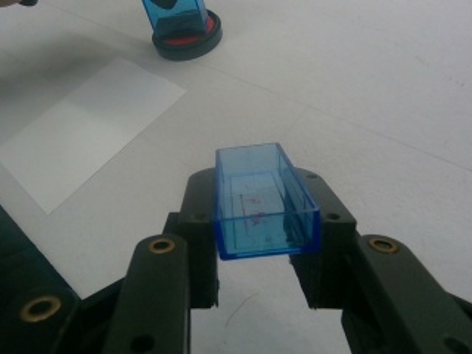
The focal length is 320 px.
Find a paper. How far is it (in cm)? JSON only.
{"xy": [53, 155], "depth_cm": 26.4}
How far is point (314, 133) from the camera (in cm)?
22.7
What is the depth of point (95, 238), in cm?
21.3
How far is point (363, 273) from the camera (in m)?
0.07
